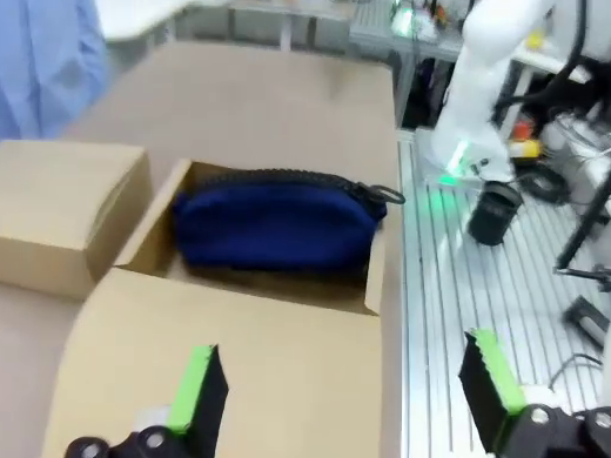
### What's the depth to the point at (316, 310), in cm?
Maybe 35 cm.

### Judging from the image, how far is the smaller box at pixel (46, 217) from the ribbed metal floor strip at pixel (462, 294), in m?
About 0.61 m apart.

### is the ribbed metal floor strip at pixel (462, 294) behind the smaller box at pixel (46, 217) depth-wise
yep

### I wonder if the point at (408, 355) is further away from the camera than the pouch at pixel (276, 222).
yep

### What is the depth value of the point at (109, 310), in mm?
Around 326 mm.

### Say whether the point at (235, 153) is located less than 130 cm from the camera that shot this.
yep

